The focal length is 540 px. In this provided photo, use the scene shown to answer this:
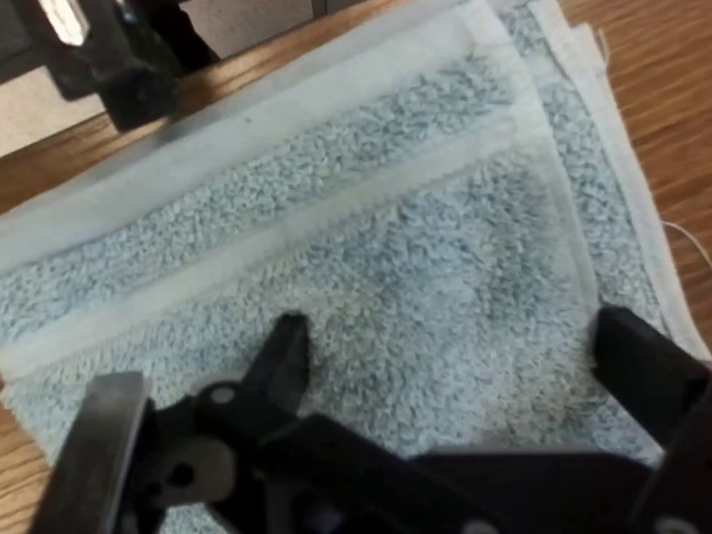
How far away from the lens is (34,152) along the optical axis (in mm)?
157

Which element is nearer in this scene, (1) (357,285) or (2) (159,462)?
(2) (159,462)

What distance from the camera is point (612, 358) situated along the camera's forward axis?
14.2cm

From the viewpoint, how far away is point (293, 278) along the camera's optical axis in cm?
15.0

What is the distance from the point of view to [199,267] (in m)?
0.151

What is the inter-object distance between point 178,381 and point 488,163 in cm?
10.3

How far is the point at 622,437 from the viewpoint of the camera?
152mm

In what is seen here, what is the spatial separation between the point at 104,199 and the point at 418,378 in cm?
9.9

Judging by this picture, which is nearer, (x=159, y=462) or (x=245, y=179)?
(x=159, y=462)

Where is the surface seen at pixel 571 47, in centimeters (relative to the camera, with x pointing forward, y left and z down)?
(14.3, -5.7, -5.8)

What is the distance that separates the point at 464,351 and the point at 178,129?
9.9cm

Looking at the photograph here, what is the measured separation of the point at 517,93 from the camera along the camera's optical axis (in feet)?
0.458

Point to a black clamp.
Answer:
[129, 82]

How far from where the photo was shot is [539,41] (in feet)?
0.467

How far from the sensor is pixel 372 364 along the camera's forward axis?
15.0cm

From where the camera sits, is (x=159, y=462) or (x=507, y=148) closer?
(x=159, y=462)

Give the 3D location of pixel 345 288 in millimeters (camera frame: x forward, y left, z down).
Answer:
(149, 3, 6)

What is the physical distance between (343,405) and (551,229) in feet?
0.243
